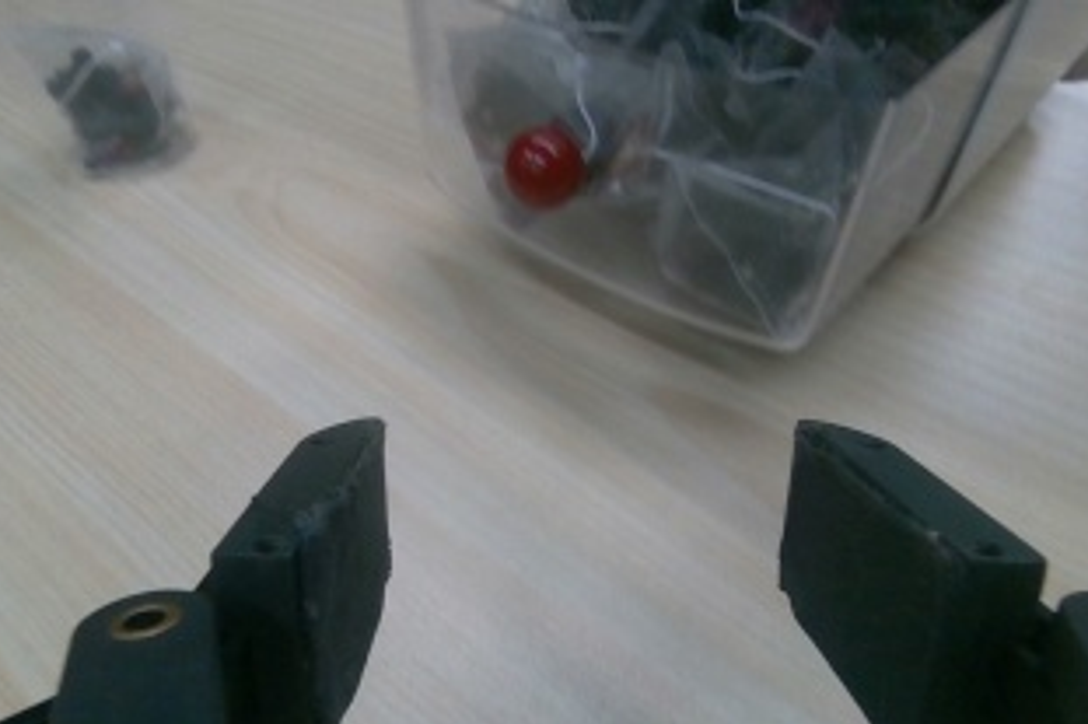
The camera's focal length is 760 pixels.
Width across the red knob, please. I need it in mm. Tell me briefly.
=> It's about 16 mm across.
I'm trying to figure out if the red knob or the cup is closer to the camera. Which? Tell me briefly.
=> Going with the red knob.
